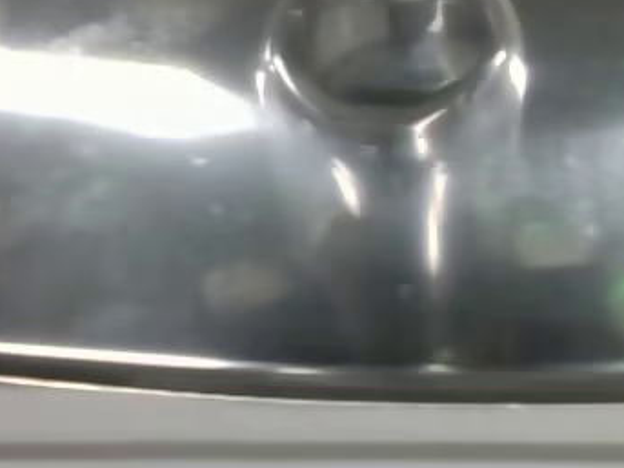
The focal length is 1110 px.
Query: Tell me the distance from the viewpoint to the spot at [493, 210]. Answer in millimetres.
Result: 168 millimetres
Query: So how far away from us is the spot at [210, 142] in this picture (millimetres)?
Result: 178 millimetres
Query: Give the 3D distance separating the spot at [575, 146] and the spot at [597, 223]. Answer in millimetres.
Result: 14 millimetres
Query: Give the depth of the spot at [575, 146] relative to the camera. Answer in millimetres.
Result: 173 millimetres
